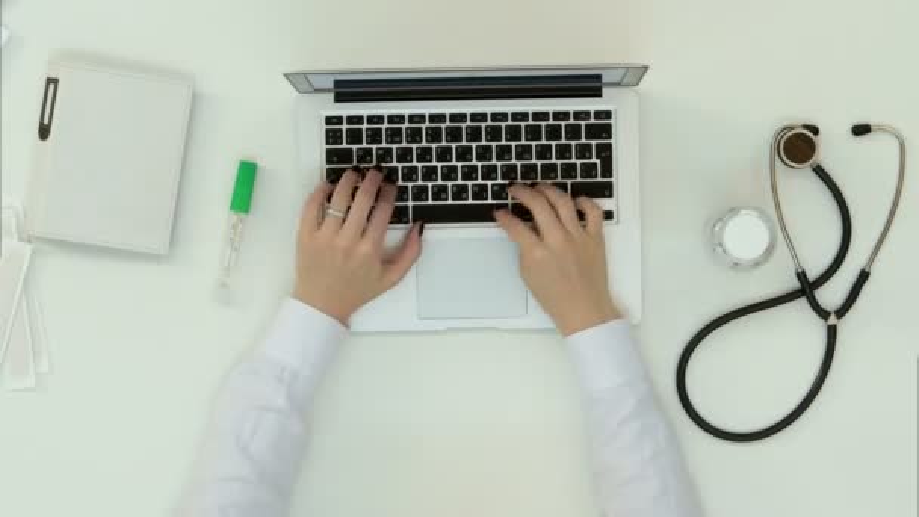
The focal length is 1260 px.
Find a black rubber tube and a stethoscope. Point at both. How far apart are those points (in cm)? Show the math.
Black rubber tube: at (764, 307), depth ≈ 119.9 cm
Stethoscope: at (801, 157), depth ≈ 119.9 cm
Offset in the image plane ≈ 14.7 cm
Depth offset = 119.9 − 119.9 = 0.0 cm
Straight-line distance = √(offset in the image plane² + depth offset²) = √(14.7² + 0.0²) = 14.7 cm
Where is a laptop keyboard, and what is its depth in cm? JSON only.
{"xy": [475, 157], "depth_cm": 119.5}
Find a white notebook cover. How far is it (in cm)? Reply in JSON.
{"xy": [109, 157], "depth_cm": 119.8}
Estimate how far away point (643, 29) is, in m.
1.216
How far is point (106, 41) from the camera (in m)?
1.226
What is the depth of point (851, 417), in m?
1.222
